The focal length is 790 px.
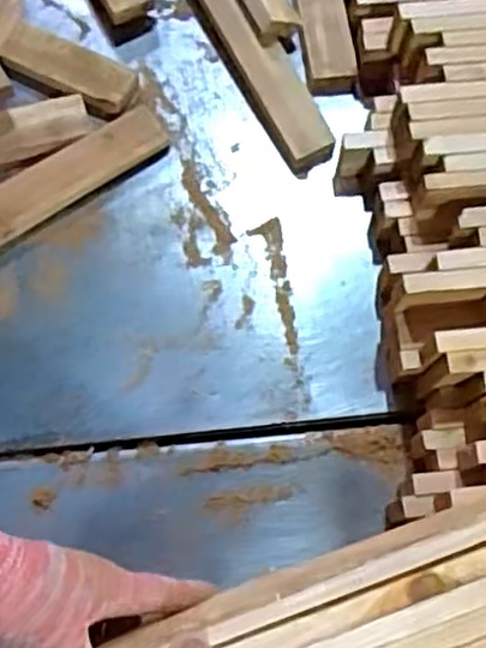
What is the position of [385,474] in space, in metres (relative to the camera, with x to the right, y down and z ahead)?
(0.133, 0.142, 0.728)

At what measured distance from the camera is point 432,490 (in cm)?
68.0

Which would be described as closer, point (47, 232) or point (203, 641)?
point (203, 641)

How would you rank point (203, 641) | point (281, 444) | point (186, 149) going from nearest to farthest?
1. point (203, 641)
2. point (281, 444)
3. point (186, 149)

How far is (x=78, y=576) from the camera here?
0.479 metres

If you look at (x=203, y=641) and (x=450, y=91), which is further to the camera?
(x=450, y=91)

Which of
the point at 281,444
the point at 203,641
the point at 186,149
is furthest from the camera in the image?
the point at 186,149

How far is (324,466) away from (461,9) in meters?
0.455

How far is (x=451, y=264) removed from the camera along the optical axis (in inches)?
27.63

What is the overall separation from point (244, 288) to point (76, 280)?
0.167 metres

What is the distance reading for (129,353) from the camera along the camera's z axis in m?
0.752

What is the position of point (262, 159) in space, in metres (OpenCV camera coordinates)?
(0.019, -0.168, 0.836)

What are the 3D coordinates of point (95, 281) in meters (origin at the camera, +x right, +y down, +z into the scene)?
(-0.147, -0.040, 0.784)

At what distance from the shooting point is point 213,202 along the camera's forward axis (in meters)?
0.815

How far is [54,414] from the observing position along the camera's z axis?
28.79 inches

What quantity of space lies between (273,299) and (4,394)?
0.275m

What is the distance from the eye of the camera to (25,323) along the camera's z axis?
768 millimetres

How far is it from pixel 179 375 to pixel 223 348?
51 millimetres

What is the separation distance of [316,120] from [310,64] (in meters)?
0.063

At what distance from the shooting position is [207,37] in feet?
2.880

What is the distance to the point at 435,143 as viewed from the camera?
74.4 centimetres

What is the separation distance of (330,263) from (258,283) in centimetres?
7.8
